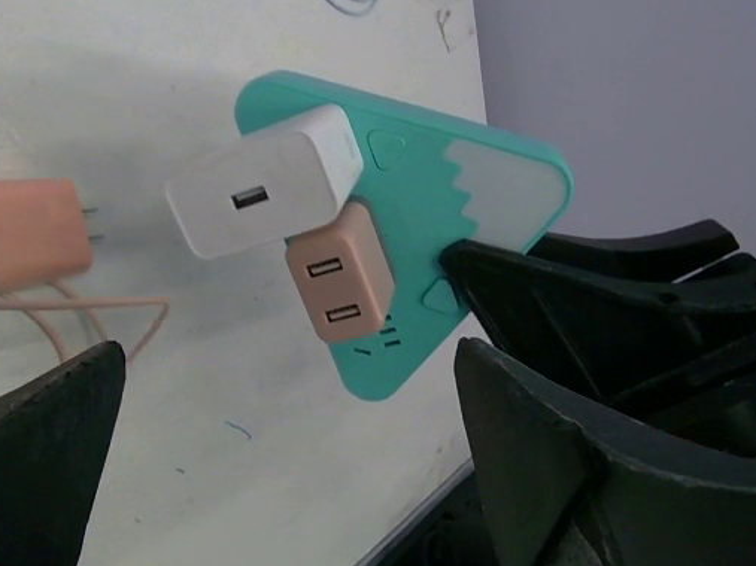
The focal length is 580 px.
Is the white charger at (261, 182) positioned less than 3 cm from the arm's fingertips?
no
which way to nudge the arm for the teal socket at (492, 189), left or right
right
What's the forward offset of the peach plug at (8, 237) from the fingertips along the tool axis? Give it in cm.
7
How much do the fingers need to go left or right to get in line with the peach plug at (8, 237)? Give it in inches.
4 to the left
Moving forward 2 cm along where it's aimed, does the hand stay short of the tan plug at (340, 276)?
yes
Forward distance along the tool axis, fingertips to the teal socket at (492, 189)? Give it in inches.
3
